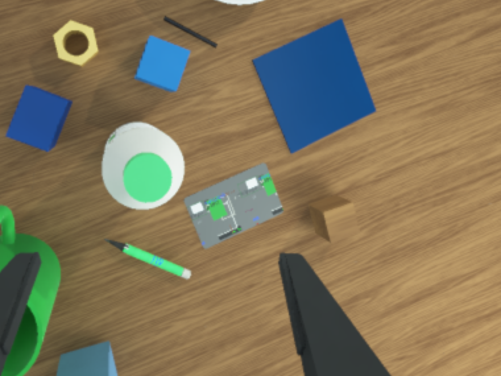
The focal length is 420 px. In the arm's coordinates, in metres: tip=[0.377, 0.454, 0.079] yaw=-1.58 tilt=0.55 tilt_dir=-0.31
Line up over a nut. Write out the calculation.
Nut: at (70, 31)
Spot straight below the gripper: (138, 186)
Gap right in the image: about -0.048 m
Gap up in the image: about 0.109 m
Image right, in the arm's axes = (cos(yaw), sin(yaw)) = (cos(-1.58), sin(-1.58)) = (-0.009, -1.000)
Image up, in the arm's axes = (-sin(yaw), cos(yaw)) = (1.000, -0.009)
Move = gap right * image right + gap up * image up = -0.048 * (-0.009, -1.000) + 0.109 * (1.000, -0.009) = (0.109, 0.047) m
Goal = tip + move = (0.377, 0.454) + (0.109, 0.047) = (0.486, 0.501) m
Distance to move = sqrt(0.109^2 + 0.047^2) = 0.119 m
Lined up before moving (within 0.02 m)? 0.119 >= 0.02, so no
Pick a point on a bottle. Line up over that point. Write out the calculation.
Bottle: at (143, 168)
Spot straight below the gripper: (138, 186)
Gap right in the image: about 0.003 m
Gap up in the image: about 0.011 m
Image right, in the arm's axes = (cos(yaw), sin(yaw)) = (cos(-1.58), sin(-1.58)) = (-0.009, -1.000)
Image up, in the arm's axes = (-sin(yaw), cos(yaw)) = (1.000, -0.009)
Move = gap right * image right + gap up * image up = 0.003 * (-0.009, -1.000) + 0.011 * (1.000, -0.009) = (0.011, -0.003) m
Goal = tip + move = (0.377, 0.454) + (0.011, -0.003) = (0.388, 0.451) m
Distance to move = sqrt(0.011^2 + (-0.003)^2) = 0.011 m
Lined up before moving (within 0.02 m)? 0.011 < 0.02, so yes
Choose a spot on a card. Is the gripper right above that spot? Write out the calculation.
Card: at (234, 205)
Spot straight below the gripper: (138, 186)
Gap right in the image: about 0.097 m
Gap up in the image: about -0.047 m
Image right, in the arm's axes = (cos(yaw), sin(yaw)) = (cos(-1.58), sin(-1.58)) = (-0.009, -1.000)
Image up, in the arm's axes = (-sin(yaw), cos(yaw)) = (1.000, -0.009)
Move = gap right * image right + gap up * image up = 0.097 * (-0.009, -1.000) + (-0.047) * (1.000, -0.009) = (-0.048, -0.097) m
Goal = tip + move = (0.377, 0.454) + (-0.048, -0.097) = (0.329, 0.357) m
Distance to move = sqrt((-0.048)^2 + (-0.097)^2) = 0.108 m
Lined up (within 0.02 m)? 0.108 >= 0.02, so no
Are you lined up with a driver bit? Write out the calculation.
Driver bit: at (190, 32)
Spot straight below the gripper: (138, 186)
Gap right in the image: about 0.054 m
Gap up in the image: about 0.113 m
Image right, in the arm's axes = (cos(yaw), sin(yaw)) = (cos(-1.58), sin(-1.58)) = (-0.009, -1.000)
Image up, in the arm's axes = (-sin(yaw), cos(yaw)) = (1.000, -0.009)
Move = gap right * image right + gap up * image up = 0.054 * (-0.009, -1.000) + 0.113 * (1.000, -0.009) = (0.113, -0.055) m
Goal = tip + move = (0.377, 0.454) + (0.113, -0.055) = (0.490, 0.399) m
Distance to move = sqrt(0.113^2 + (-0.055)^2) = 0.126 m
Lined up (within 0.02 m)? 0.126 >= 0.02, so no
